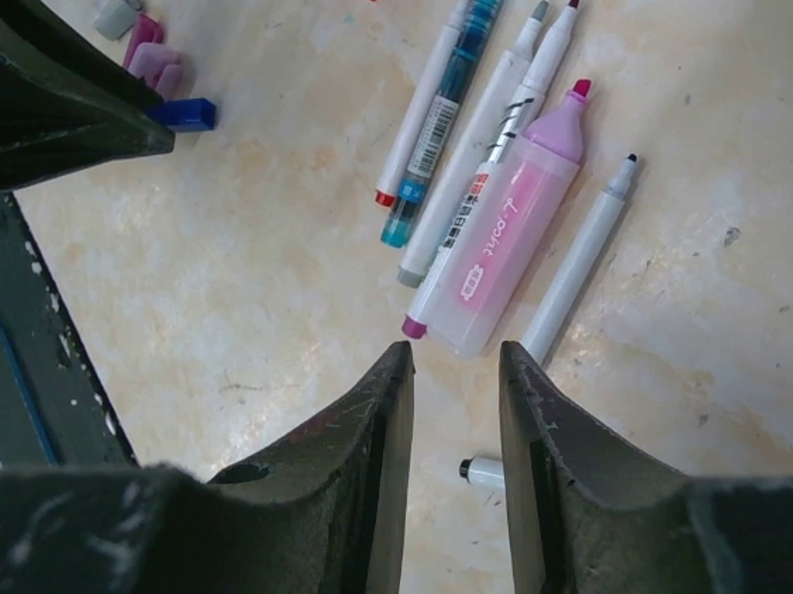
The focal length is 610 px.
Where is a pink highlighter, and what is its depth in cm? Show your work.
Location: (511, 217)
Endpoints: (445, 342), (583, 80)
Apparent size = sqrt((583 - 445)**2 + (342 - 80)**2) = 296 px
Actual size ~ 10.0 cm
Distance = focal length * actual size / apparent size = 610 * 10.0 / 296 = 20.6 cm
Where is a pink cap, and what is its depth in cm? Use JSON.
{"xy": [409, 323], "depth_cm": 23.0}
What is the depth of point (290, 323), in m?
0.28
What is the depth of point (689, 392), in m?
0.19
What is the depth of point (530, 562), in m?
0.08
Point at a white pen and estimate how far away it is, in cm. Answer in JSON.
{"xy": [437, 62], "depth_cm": 22.6}
